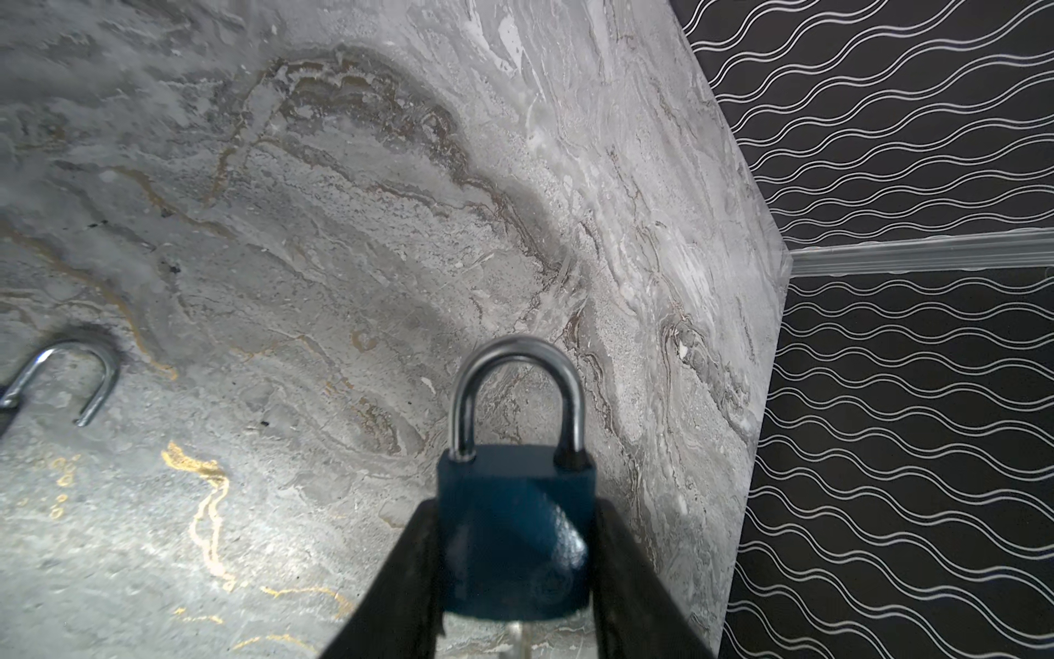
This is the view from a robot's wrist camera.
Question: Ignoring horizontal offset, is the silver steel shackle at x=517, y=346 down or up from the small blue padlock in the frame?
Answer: Up

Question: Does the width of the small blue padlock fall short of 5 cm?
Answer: Yes

